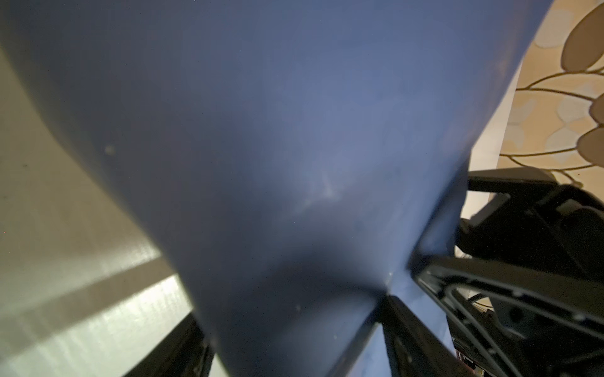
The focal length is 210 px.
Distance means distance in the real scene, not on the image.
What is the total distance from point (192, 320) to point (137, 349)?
59 mm

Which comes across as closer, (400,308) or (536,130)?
(400,308)

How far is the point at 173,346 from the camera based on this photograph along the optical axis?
65mm

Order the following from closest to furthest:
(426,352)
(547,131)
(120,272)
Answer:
(426,352) < (120,272) < (547,131)

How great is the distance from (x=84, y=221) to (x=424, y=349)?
0.415 feet

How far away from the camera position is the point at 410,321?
74 mm

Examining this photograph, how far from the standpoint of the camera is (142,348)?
0.10 meters

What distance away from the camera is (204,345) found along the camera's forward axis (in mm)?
80

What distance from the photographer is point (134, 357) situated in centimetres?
10.3

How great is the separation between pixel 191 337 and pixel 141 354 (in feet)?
0.20

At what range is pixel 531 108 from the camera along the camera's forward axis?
466 millimetres

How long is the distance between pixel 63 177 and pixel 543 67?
73.3 centimetres

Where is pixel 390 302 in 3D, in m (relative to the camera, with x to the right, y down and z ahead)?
(0.036, 0.043, 0.085)

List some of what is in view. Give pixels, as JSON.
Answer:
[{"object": "paper", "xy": [294, 131]}]

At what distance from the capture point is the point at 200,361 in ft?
0.26

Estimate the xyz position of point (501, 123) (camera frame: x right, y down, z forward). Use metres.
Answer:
(0.413, -0.124, 0.428)

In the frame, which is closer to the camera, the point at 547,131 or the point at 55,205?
the point at 55,205

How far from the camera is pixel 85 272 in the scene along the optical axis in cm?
8.4
